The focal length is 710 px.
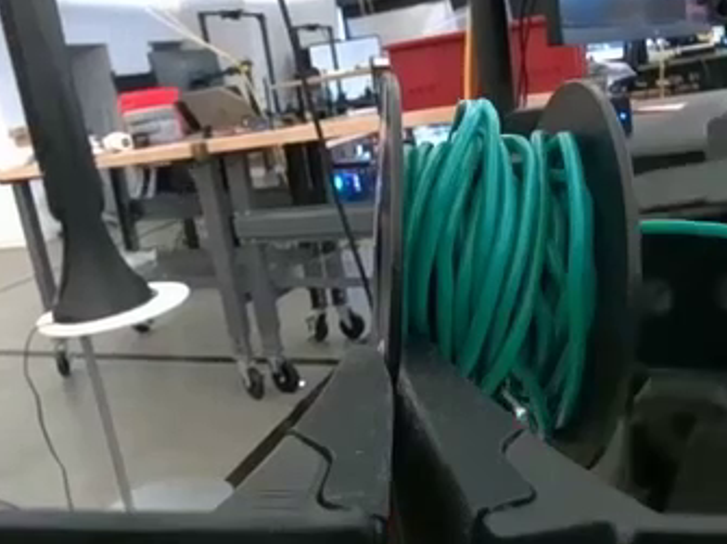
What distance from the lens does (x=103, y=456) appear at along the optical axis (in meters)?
2.384

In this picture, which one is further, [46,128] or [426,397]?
[46,128]

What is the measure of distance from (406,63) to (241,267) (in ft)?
3.466

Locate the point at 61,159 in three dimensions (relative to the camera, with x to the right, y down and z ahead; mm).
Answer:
(-746, -278, 1685)

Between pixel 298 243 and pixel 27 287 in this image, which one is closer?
pixel 298 243

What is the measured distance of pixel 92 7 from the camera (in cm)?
542.9

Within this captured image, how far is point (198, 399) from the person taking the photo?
2.741 metres

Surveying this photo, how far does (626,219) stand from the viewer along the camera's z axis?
10.8cm

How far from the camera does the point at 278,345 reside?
108.25 inches

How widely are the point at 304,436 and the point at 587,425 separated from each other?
0.188 ft

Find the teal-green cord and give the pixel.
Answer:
[508,258]

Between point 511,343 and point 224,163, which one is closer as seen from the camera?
point 511,343

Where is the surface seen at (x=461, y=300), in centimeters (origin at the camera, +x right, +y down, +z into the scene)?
(1.5, 0.4, 11.0)

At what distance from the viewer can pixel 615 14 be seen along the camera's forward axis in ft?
2.780

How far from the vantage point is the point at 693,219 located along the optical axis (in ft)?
0.555

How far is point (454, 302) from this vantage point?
0.110 m

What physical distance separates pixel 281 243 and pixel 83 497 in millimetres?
1067

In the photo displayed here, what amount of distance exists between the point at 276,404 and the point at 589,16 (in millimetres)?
2028
